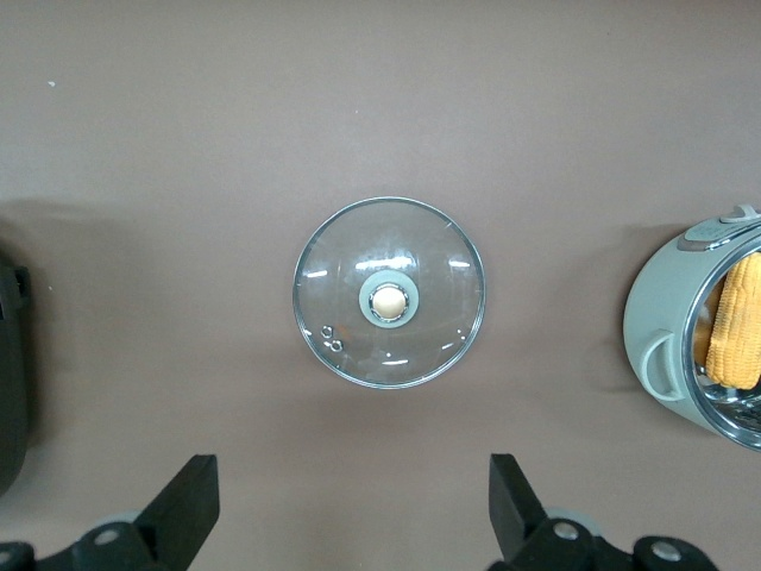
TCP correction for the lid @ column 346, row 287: Left: 37 millimetres and up: 30 millimetres.
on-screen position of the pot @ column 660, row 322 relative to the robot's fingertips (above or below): Above.
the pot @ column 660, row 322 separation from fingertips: 445 millimetres.
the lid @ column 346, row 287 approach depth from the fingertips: 412 millimetres.
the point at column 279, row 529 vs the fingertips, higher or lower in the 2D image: Lower.
